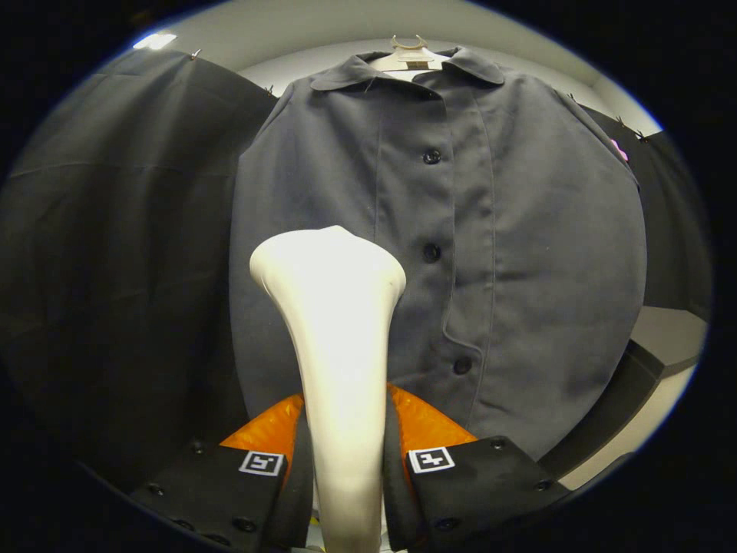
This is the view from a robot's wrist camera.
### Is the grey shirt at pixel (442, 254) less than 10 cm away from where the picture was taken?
no

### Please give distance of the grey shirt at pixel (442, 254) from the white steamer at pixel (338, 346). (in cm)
roughly 12.2 cm

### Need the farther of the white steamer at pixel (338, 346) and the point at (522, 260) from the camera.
I think the point at (522, 260).

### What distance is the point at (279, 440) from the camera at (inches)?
It's about 3.0 in away.

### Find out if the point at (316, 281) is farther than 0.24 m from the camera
no

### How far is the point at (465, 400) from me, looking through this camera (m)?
0.173 m.

